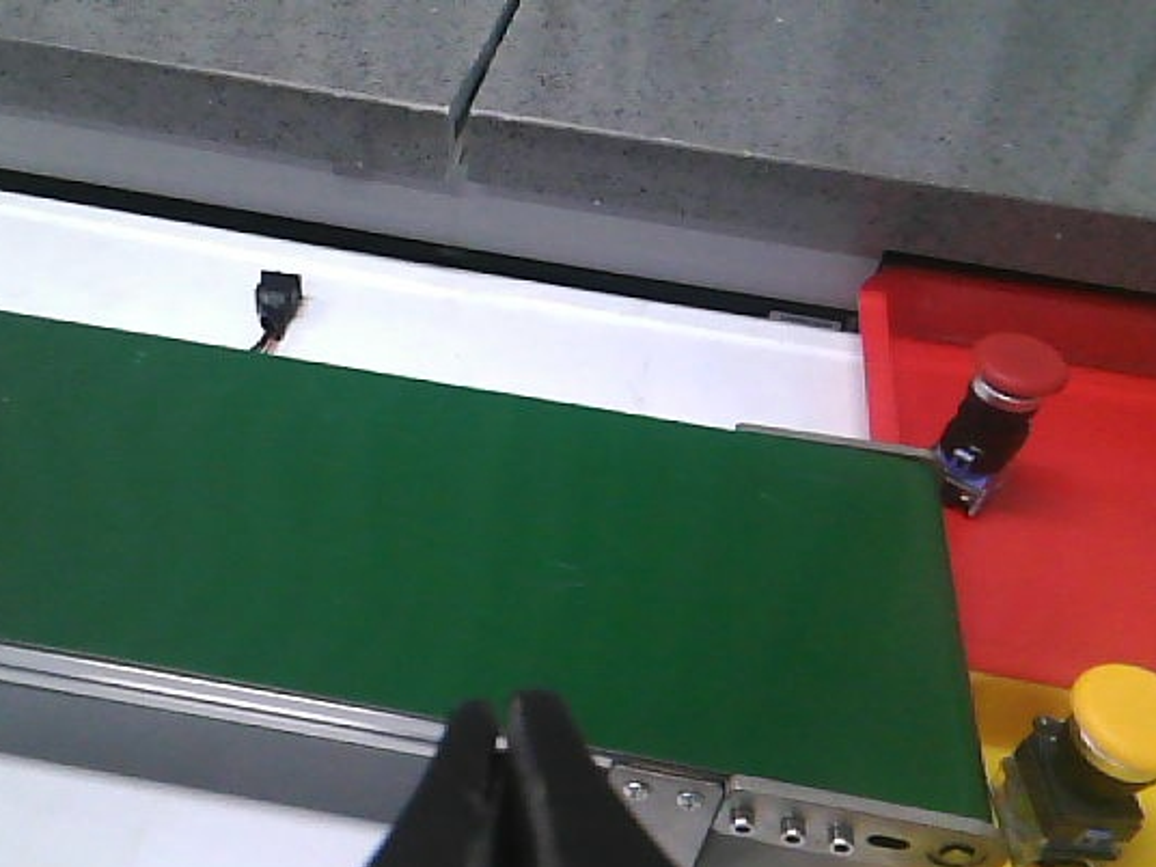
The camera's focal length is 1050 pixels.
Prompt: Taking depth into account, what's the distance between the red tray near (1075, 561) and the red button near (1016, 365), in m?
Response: about 0.10 m

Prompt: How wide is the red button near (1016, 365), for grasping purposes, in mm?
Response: about 35 mm

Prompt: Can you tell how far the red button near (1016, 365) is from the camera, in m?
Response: about 0.43 m

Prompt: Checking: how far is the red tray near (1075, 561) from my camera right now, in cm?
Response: about 46 cm

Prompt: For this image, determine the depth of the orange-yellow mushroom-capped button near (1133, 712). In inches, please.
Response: about 13 in

